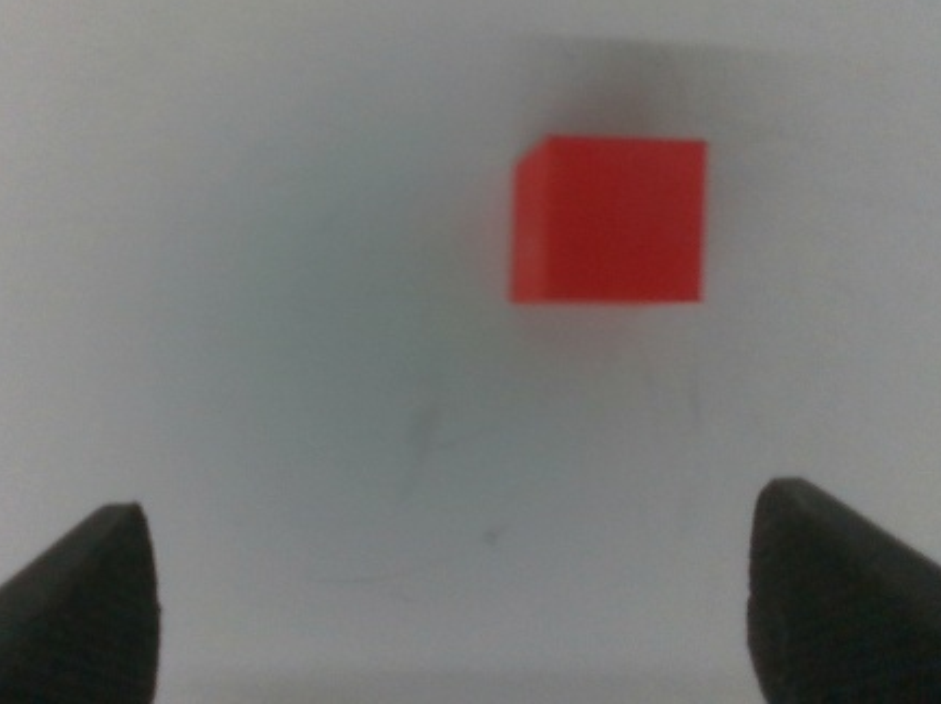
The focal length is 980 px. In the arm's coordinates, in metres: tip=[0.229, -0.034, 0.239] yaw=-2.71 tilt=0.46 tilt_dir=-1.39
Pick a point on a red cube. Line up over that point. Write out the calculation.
Red cube: pixel (609, 220)
Spot straight below the gripper: (380, 443)
Error right in the image ≈ 0.063 m
Error up in the image ≈ 0.063 m
Image right, in the arm's axes = (cos(yaw), sin(yaw)) = (cos(-2.71), sin(-2.71)) = (-0.908, -0.418)
Image up, in the arm's axes = (-sin(yaw), cos(yaw)) = (0.418, -0.908)
Move = error right * image right + error up * image up = 0.063 * (-0.908, -0.418) + 0.063 * (0.418, -0.908) = (-0.031, -0.084) m
Target = tip + move = (0.229, -0.034) + (-0.031, -0.084) = (0.198, -0.118) m
Length of the move = sqrt((-0.031)^2 + (-0.084)^2) = 0.090 m
Lined up to begin with (within 0.02 m)? 0.090 >= 0.02, so no
